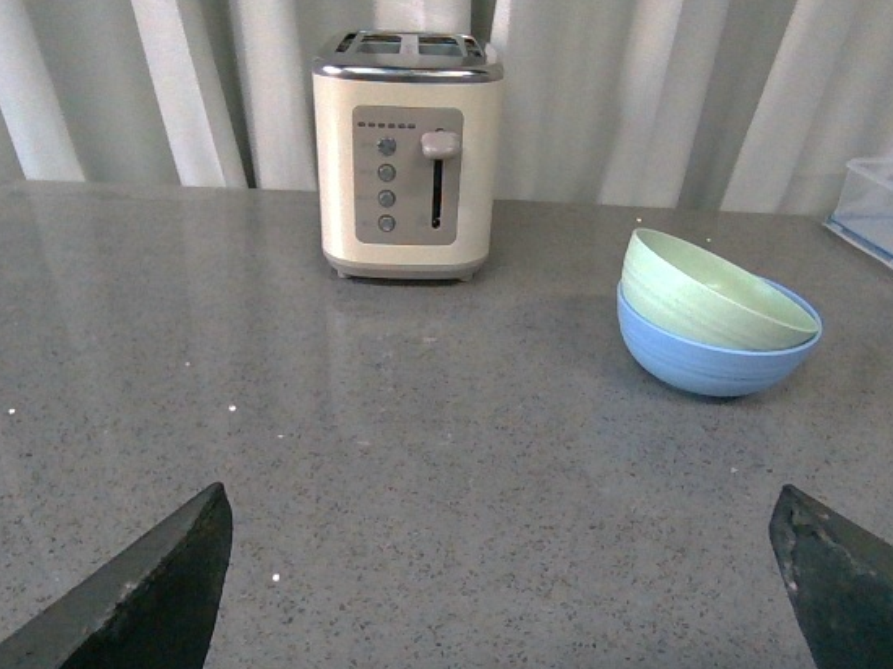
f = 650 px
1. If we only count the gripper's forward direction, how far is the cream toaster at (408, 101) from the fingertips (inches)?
about 17.5 in
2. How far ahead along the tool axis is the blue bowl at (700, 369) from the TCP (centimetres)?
about 28.1 cm
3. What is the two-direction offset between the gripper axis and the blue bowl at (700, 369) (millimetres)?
right: 162 mm, then down: 136 mm
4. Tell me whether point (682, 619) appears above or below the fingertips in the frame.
below
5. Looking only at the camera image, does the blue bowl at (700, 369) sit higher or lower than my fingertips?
higher
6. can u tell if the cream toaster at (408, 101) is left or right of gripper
left
